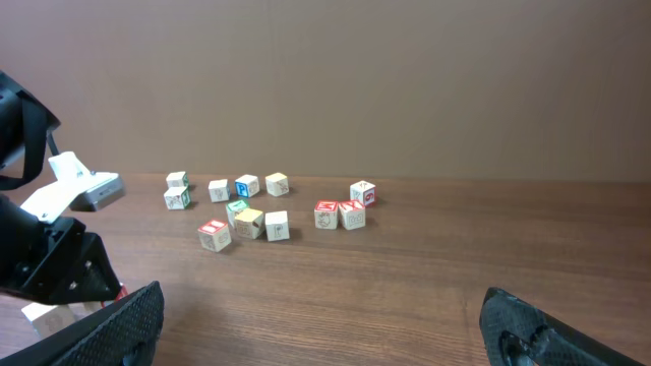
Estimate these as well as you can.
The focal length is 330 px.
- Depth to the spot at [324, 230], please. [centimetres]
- 47.4 centimetres.
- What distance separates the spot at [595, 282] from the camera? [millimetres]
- 346 millimetres.
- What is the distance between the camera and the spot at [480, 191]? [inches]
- 21.7 inches.
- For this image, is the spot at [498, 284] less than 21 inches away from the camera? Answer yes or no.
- Yes.
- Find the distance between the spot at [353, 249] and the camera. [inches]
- 16.9 inches.
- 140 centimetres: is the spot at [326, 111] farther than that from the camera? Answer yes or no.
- No.
